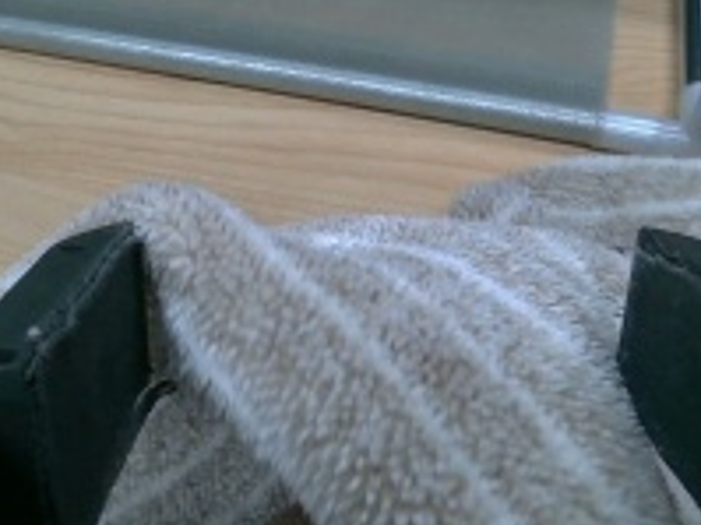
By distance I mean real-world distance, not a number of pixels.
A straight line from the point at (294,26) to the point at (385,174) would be 3.0 inches long.
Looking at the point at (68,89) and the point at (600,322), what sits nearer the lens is the point at (600,322).
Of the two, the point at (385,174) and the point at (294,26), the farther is the point at (294,26).
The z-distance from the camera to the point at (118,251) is 3.7 inches.
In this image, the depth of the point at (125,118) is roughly 9.3 inches.
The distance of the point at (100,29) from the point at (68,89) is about 1.3 inches.
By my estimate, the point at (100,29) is 10.4 inches from the camera.
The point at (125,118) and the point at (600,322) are 6.6 inches apart.
